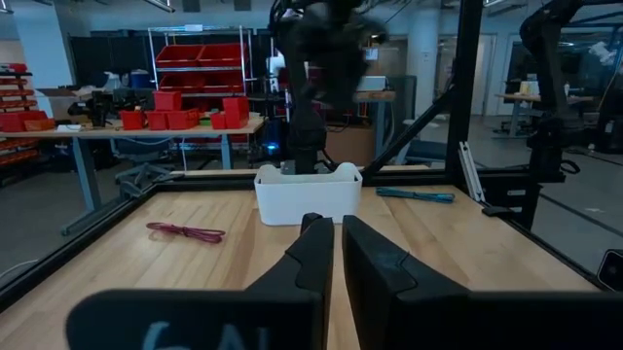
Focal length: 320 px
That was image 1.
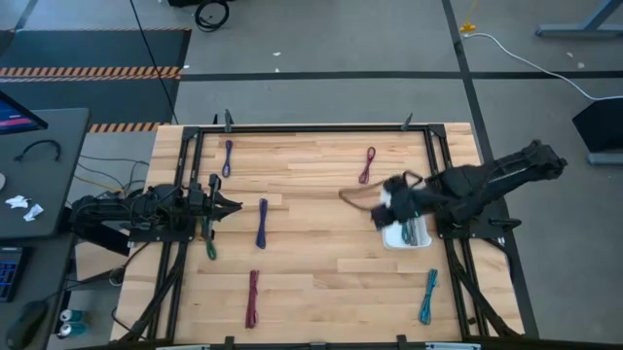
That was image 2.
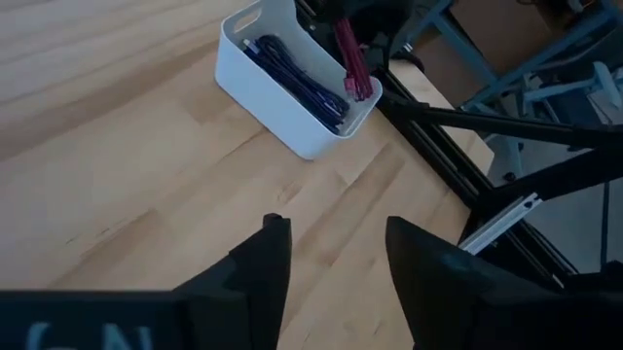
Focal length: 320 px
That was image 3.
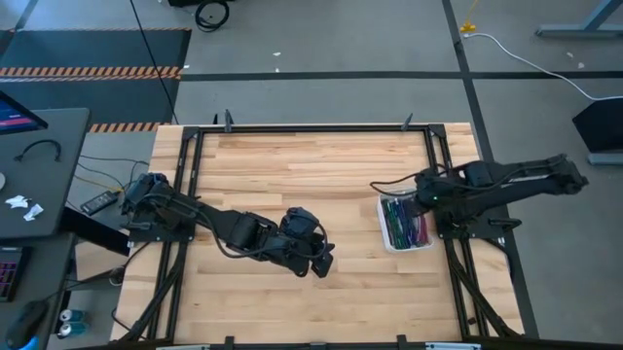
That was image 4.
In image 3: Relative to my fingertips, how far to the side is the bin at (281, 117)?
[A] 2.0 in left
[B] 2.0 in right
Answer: [A] 2.0 in left
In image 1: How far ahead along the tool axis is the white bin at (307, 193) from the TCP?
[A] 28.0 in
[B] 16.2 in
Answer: [B] 16.2 in
